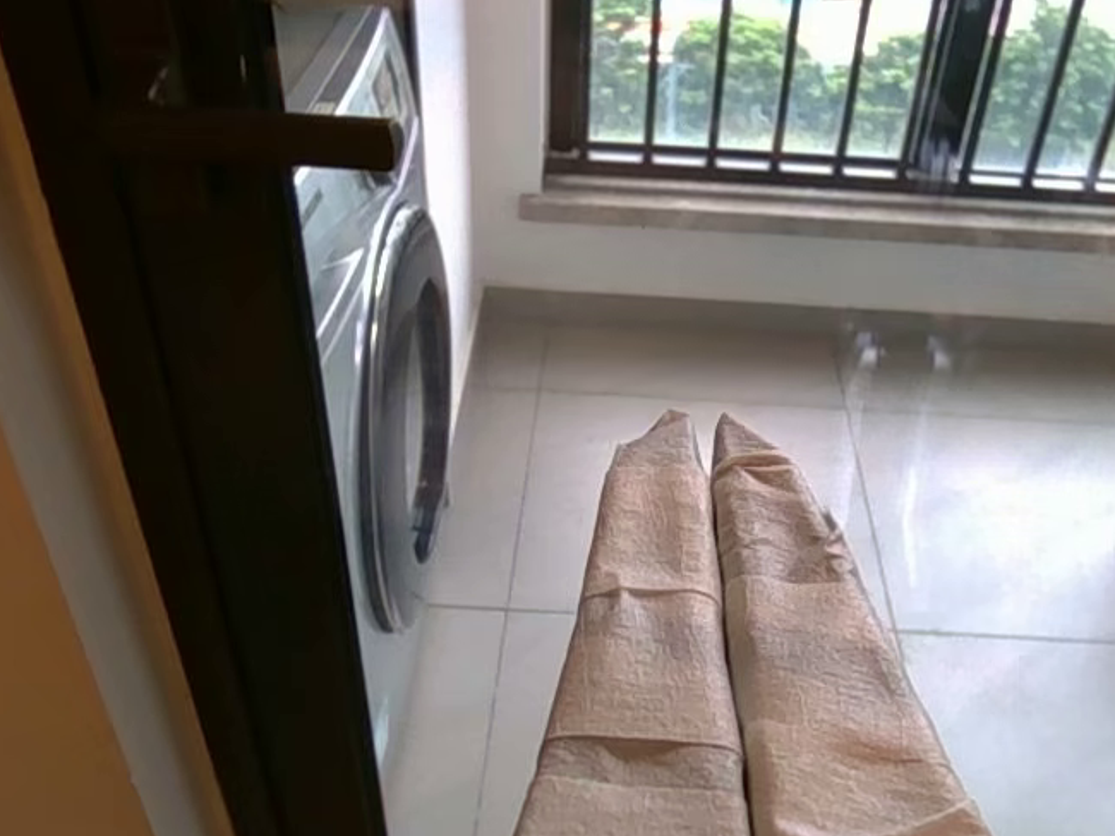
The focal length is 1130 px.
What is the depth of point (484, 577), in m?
1.697
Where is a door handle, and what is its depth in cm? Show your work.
Location: (265, 143)
Opposite edges: (92, 129), (400, 147)
Apparent size = sqrt((400 - 92)**2 + (147 - 129)**2) = 309 px
True size ~ 12.7 cm
Distance from the camera = focal length * true size / apparent size = 1130 * 12.7 / 309 = 46.4 cm
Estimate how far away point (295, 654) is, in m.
0.733
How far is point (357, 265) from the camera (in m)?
1.047
